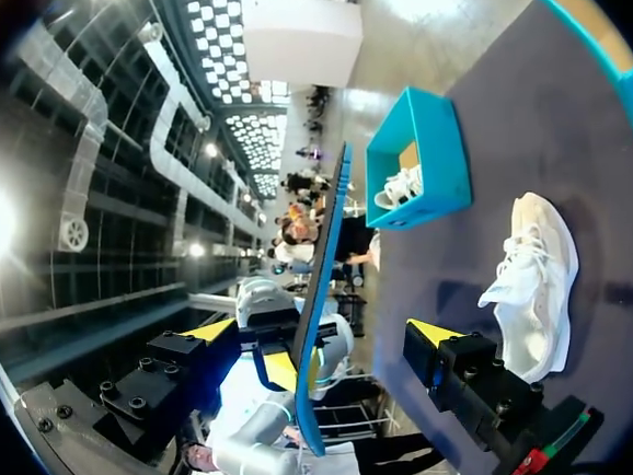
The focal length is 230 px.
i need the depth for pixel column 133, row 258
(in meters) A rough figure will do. Close to 3.9 m.
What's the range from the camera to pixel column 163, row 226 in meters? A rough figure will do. The camera is 5.0 m from pixel column 163, row 226.
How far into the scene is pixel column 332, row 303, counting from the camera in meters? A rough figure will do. 3.4 m from the camera.
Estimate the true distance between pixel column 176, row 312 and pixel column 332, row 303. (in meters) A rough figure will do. ~4.6 m
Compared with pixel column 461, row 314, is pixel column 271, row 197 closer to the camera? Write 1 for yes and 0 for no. 0
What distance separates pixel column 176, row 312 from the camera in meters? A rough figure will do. 5.2 m from the camera.
